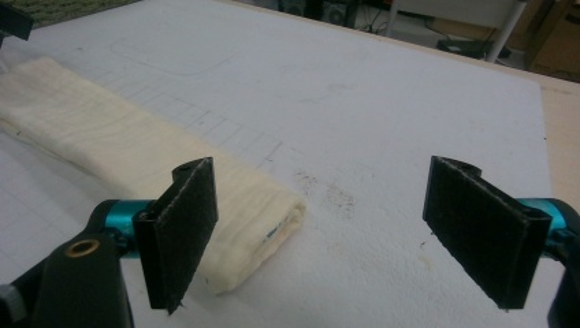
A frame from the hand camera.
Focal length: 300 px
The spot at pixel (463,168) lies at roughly 89 millimetres from the camera.
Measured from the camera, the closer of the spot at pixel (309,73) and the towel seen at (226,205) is the towel seen at (226,205).
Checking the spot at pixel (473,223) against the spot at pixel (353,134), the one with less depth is the spot at pixel (473,223).
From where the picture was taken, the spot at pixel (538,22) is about 1880 millimetres away.
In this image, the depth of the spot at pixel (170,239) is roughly 73 millimetres.
